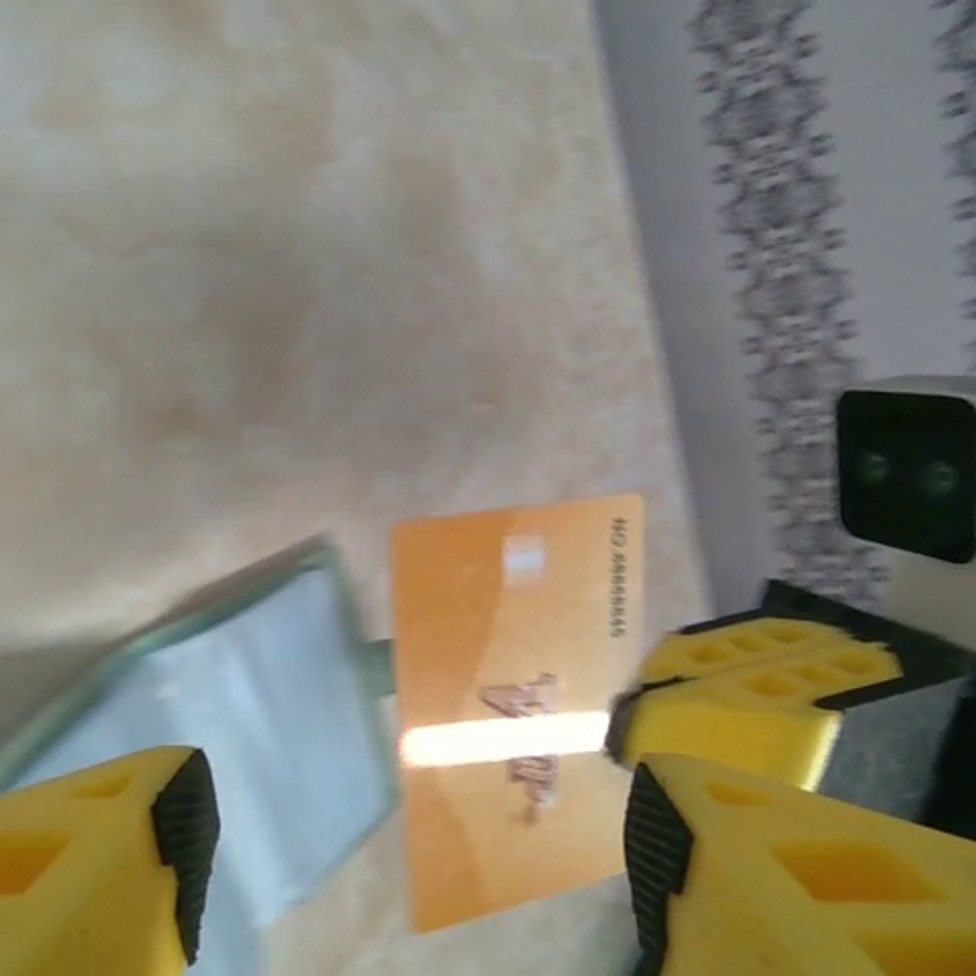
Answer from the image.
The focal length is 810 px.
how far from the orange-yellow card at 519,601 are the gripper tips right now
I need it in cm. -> around 6.5 centimeters
